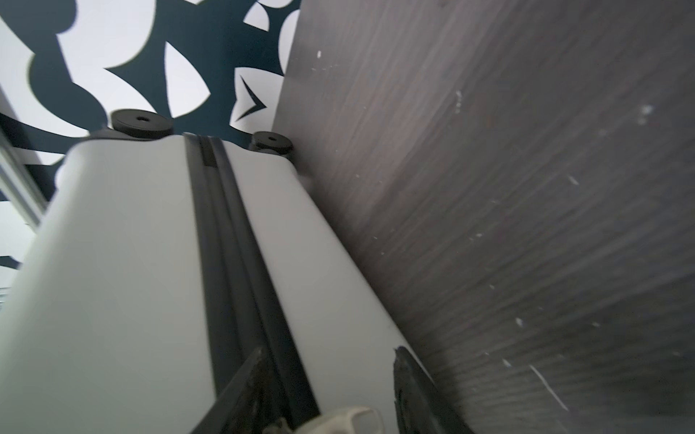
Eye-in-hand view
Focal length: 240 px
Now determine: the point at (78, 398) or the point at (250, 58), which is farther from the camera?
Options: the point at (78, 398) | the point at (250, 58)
the point at (250, 58)
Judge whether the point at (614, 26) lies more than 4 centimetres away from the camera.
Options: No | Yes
Yes
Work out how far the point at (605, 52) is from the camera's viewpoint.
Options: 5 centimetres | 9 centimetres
9 centimetres
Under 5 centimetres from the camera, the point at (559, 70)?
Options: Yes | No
No
